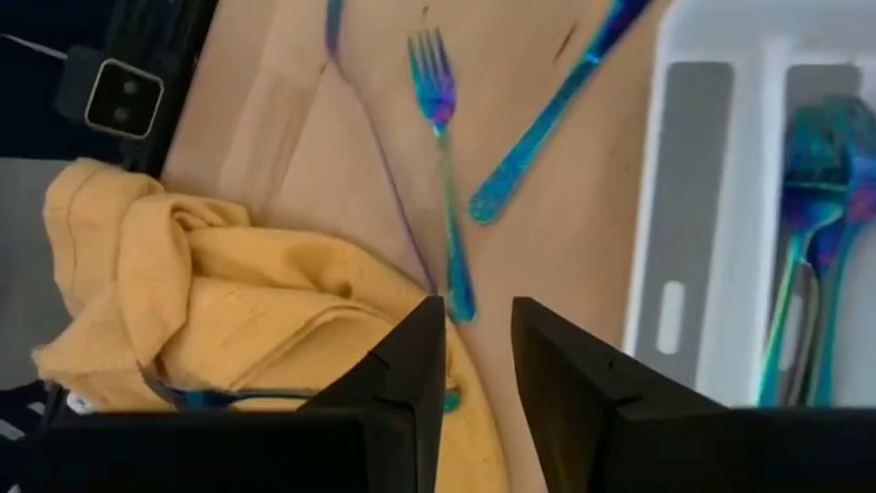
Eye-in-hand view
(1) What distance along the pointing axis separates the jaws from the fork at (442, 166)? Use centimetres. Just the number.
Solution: 18.3
